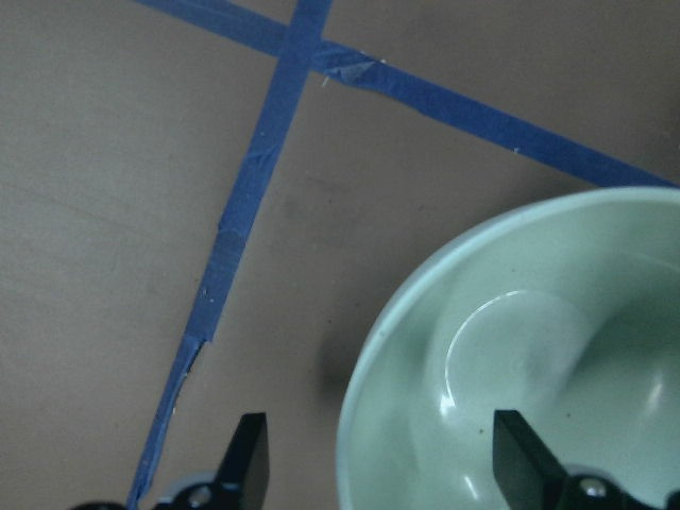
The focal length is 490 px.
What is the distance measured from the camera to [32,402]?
17.7 cm

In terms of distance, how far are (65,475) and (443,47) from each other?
0.202 m

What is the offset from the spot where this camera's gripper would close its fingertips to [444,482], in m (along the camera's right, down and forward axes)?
(0.024, 0.022, 0.011)

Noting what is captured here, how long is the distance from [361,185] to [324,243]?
0.023m

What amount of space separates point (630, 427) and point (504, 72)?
12.9 cm

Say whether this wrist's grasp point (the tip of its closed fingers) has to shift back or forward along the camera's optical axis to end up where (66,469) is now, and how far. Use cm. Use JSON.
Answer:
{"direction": "forward", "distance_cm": 2.3}

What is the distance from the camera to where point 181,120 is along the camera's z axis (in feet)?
0.514

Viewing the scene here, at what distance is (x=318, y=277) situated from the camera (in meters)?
0.169

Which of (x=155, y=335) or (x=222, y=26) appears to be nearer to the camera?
(x=222, y=26)

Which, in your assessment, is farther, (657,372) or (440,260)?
(657,372)

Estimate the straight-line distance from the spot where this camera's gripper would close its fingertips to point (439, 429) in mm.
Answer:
27

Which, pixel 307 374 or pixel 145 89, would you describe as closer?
pixel 145 89

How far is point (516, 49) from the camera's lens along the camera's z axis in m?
0.154

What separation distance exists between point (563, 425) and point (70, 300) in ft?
0.588

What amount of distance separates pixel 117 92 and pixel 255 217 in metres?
0.057

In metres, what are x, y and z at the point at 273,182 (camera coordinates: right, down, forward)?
(-0.022, -0.024, 0.162)

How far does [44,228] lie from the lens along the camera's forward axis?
163 millimetres

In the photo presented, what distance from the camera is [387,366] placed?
15.1 cm

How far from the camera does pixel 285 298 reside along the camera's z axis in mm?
170

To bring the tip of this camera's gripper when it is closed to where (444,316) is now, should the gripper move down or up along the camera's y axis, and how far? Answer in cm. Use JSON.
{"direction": "up", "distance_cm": 3.7}

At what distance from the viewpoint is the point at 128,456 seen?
0.598 ft

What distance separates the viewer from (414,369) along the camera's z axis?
164mm

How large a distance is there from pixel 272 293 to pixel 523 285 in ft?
0.278

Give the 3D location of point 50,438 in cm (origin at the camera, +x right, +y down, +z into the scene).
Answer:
(-10.7, 6.7, 18.0)

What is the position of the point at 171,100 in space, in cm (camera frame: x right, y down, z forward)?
(-5.4, -4.9, 15.5)
